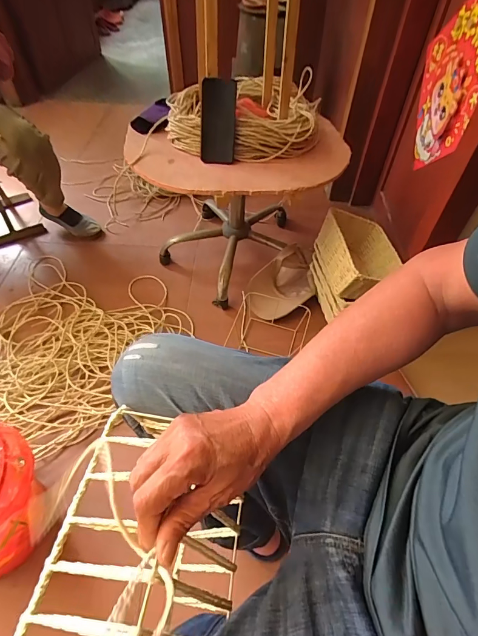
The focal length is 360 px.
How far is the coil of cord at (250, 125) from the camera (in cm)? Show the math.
Endpoints: (165, 128), (319, 103)
True size ≈ 37.8 cm
Size in pixels = √((319 - 165)² + (128 - 103)²) = 156 px
Distance from the camera = focal length · true size / size in pixels = 360 · 37.8 / 156 = 87.2 cm
